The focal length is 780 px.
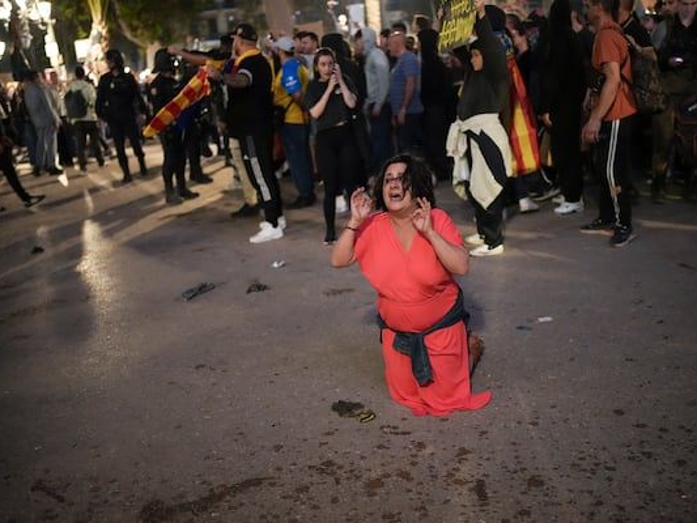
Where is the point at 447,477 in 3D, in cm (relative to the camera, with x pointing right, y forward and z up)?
(41, 323, -90)

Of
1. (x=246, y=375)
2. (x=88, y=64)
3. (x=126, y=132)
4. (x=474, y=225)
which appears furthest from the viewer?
(x=88, y=64)

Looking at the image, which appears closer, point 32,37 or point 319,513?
point 319,513

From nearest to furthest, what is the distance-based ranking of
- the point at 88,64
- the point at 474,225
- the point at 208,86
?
the point at 474,225 → the point at 208,86 → the point at 88,64

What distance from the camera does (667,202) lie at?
7.88 meters

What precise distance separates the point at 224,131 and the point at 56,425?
24.7 ft

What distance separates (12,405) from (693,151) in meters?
6.38

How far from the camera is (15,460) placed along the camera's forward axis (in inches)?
147

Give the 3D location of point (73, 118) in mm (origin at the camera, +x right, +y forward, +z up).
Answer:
(-5423, 15479, 2828)

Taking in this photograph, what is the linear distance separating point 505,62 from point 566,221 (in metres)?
1.96

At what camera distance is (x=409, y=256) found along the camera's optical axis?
3849 mm

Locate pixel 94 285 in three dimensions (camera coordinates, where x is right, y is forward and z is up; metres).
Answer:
(-2.25, 6.94, -0.21)

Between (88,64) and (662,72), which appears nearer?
(662,72)

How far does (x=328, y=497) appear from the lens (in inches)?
125

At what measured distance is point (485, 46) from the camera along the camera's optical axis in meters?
6.19

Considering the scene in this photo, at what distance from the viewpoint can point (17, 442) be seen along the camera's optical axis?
12.9ft

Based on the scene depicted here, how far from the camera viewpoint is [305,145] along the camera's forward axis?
9.56 m

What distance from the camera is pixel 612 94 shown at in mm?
6012

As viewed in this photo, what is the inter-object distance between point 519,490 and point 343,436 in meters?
0.92

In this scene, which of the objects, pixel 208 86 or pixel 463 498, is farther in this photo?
pixel 208 86

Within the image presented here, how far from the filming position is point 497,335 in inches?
189

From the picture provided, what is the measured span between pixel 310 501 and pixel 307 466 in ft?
0.94

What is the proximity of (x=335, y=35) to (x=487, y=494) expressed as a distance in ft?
20.3
